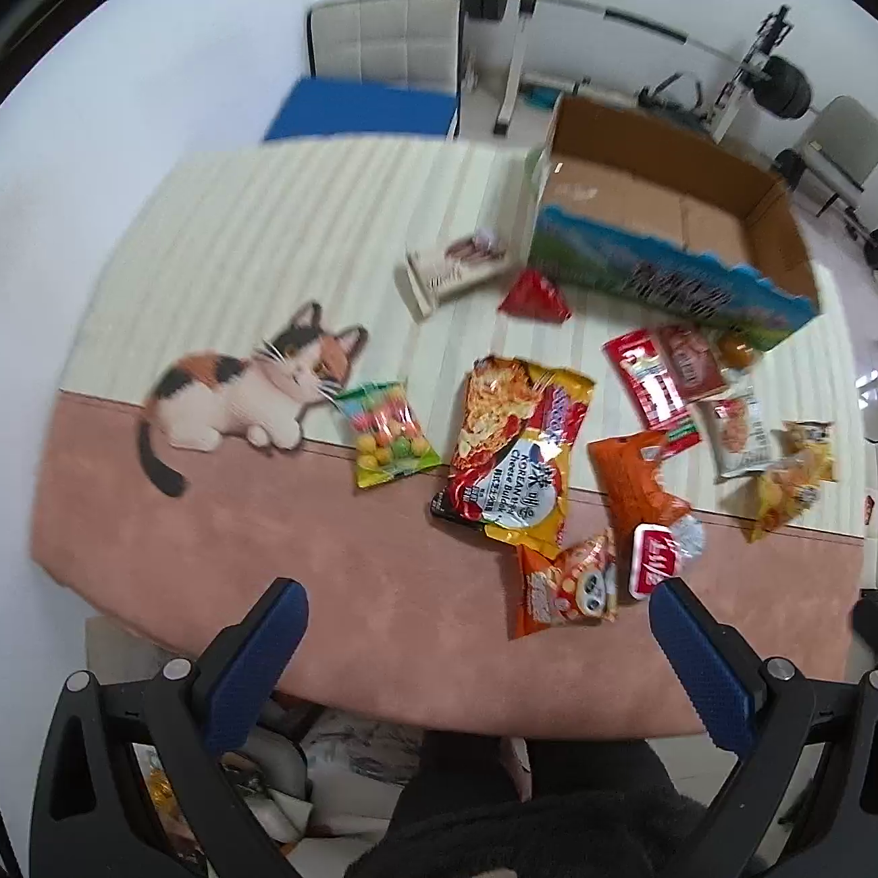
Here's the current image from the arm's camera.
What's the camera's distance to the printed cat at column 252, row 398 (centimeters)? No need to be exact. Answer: I'd say 39 cm.
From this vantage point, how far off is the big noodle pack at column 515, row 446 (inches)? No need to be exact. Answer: Around 15 in.
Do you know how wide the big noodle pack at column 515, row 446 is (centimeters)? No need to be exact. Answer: Just about 11 cm.
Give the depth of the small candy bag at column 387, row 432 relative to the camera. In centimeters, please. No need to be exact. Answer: Maybe 39 cm.
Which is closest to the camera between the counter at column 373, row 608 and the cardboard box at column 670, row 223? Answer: The counter.
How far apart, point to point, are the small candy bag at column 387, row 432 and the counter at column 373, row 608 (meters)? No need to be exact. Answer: Approximately 0.17 m.
